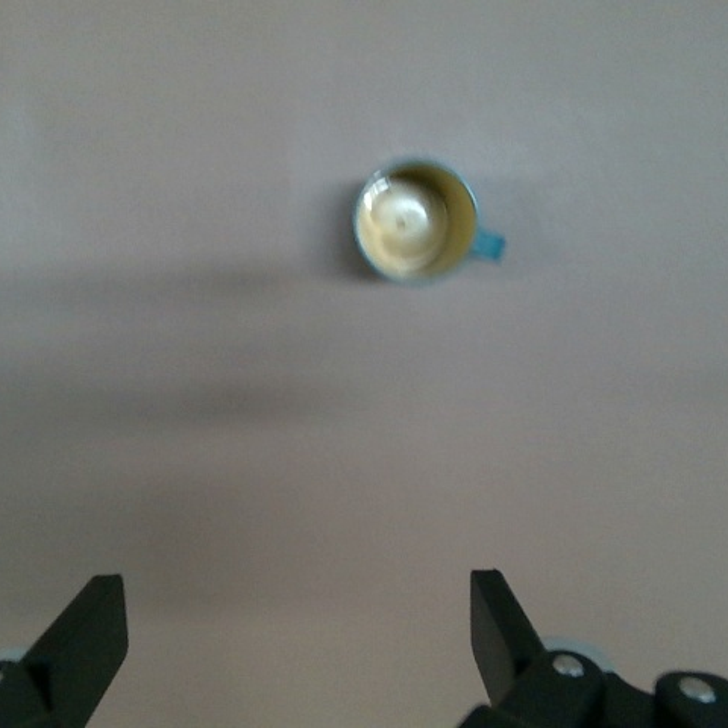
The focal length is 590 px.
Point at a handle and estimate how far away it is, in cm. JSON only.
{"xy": [489, 246], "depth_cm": 45.8}
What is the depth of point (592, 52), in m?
0.444
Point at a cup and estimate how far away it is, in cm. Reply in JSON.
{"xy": [417, 219], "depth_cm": 47.0}
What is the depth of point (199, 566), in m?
0.554
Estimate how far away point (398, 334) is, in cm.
49.8
